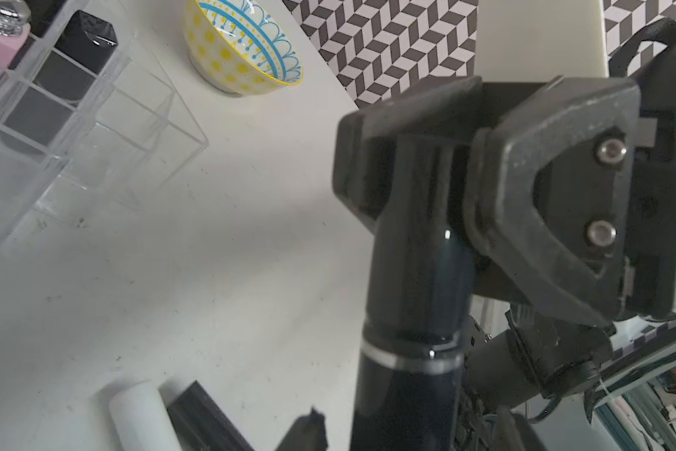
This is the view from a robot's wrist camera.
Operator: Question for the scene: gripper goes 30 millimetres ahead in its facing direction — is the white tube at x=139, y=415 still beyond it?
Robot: Yes
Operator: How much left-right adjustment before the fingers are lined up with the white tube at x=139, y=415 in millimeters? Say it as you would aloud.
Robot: Left by one hundred eleven millimetres
